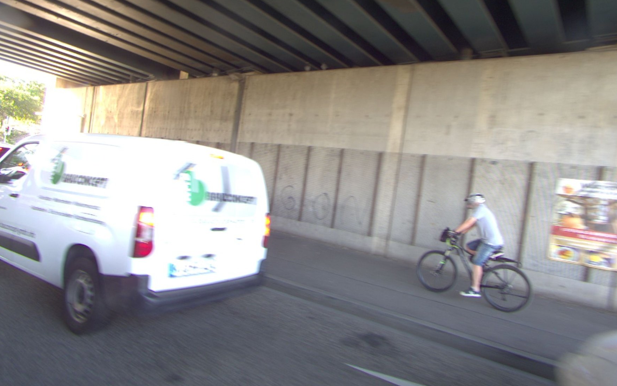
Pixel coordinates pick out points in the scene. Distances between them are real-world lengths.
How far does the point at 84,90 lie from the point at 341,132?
1456 cm

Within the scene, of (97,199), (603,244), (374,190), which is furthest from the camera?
(374,190)

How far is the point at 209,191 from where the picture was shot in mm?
3396

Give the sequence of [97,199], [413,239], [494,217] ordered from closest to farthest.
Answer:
[97,199] → [494,217] → [413,239]

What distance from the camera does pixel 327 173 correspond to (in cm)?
919

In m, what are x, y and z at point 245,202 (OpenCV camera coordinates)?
(-0.69, 0.10, 3.82)

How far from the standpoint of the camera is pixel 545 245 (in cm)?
642

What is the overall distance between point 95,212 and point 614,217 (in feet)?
25.3

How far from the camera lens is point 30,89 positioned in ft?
236

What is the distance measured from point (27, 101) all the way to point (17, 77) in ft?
59.7

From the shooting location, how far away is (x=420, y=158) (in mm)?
7844

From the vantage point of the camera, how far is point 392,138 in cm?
831

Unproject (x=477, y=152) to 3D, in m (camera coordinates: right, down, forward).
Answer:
(3.57, -0.81, 7.20)

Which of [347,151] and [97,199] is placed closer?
[97,199]

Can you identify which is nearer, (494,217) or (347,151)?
(494,217)

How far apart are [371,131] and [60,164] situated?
21.3ft

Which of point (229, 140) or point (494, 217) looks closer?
point (494, 217)

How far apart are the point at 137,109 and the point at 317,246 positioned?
10.4 m

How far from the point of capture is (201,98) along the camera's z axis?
12.3 m

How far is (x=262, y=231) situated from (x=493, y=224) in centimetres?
356

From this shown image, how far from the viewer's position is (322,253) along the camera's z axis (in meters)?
7.90

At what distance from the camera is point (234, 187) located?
3.71 meters

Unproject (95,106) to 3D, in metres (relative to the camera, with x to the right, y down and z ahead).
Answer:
(-9.95, -3.88, 16.55)
